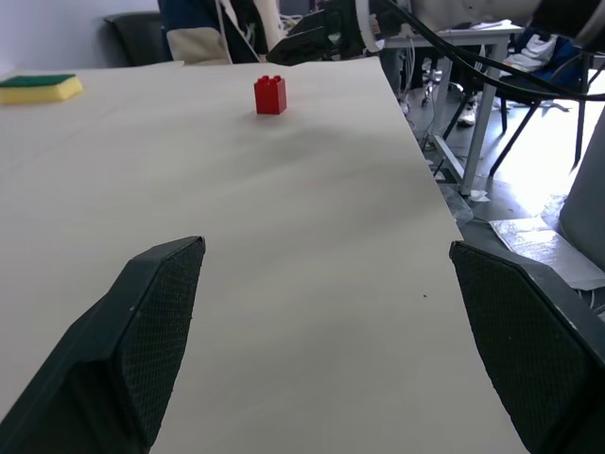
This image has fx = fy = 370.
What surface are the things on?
A pale, smooth tabletop
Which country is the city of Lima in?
Lima is in Peru.
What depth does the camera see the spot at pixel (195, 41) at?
Roughly 914 millimetres.
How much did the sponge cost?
I can't tell the sponge's price from a photo.
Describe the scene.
A pale table fills most of the view, with a small red toy brick near the far edge and a yellow and green sponge at the left. Two dark gripper fingers reach in from the bottom corners. Behind the table are part of a robot arm with black cables, a dark chair and another table.
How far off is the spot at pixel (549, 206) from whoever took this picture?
Roughly 1335 millimetres.
